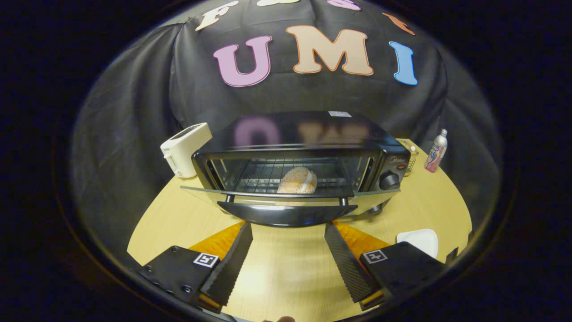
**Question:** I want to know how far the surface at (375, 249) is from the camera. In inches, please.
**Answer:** 2.9

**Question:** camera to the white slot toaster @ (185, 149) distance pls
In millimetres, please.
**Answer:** 398

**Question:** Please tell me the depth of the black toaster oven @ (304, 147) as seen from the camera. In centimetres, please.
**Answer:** 18.2

